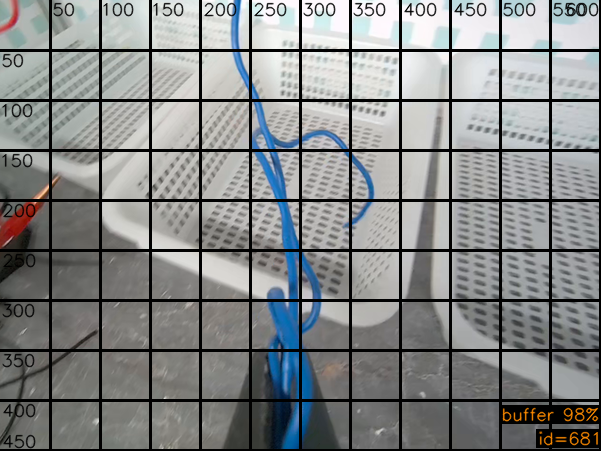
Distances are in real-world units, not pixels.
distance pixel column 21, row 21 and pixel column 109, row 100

Around 32.2 cm.

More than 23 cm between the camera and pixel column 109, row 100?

yes

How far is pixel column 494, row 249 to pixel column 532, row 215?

About 7.0 cm, straight-line.

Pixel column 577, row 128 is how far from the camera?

I'd estimate 40.1 cm.

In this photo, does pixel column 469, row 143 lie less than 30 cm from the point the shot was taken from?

no

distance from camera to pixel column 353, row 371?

Around 30.3 cm.

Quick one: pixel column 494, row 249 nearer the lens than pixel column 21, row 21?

yes

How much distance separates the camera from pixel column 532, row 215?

Pixel column 532, row 215 sits about 37.9 cm away.

